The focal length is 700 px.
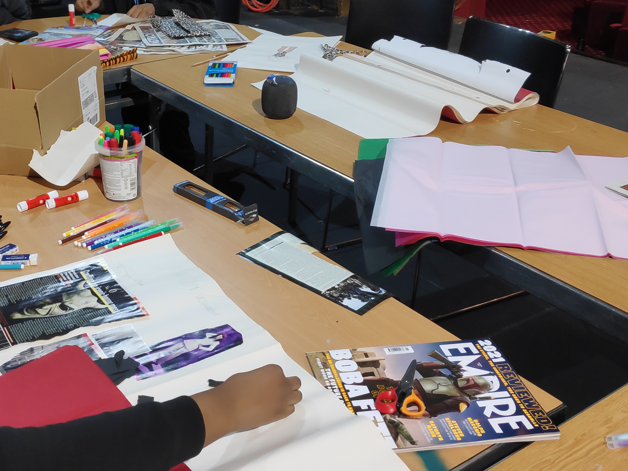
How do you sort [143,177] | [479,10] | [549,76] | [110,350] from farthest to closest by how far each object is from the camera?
[479,10]
[549,76]
[143,177]
[110,350]

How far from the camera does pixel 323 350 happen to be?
1081 mm

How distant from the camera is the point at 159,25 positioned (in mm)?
2577

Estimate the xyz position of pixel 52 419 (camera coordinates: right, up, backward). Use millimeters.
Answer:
(-332, -234, -877)

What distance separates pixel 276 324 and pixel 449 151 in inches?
26.9

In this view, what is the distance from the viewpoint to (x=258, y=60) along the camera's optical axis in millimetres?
2261

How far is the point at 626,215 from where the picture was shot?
1433mm

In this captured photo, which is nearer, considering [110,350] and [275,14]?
[110,350]

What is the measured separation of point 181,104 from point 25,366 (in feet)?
3.91

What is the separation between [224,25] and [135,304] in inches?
71.0

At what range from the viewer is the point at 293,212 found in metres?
2.78

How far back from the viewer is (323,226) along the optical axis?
288cm

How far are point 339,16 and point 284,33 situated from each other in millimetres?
1379

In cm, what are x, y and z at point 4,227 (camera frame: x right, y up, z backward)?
(-62, 1, -134)

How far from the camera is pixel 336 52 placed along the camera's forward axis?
7.29 ft

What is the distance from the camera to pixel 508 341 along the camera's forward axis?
2347mm

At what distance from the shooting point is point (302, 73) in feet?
6.98

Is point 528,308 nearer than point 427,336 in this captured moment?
No

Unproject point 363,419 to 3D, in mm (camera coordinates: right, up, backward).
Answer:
(60, -236, -954)

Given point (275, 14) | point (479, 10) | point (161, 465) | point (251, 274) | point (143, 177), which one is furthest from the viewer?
point (479, 10)

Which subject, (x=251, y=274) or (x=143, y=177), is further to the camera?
(x=143, y=177)

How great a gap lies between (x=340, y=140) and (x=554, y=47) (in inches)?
31.8

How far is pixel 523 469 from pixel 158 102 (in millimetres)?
2211
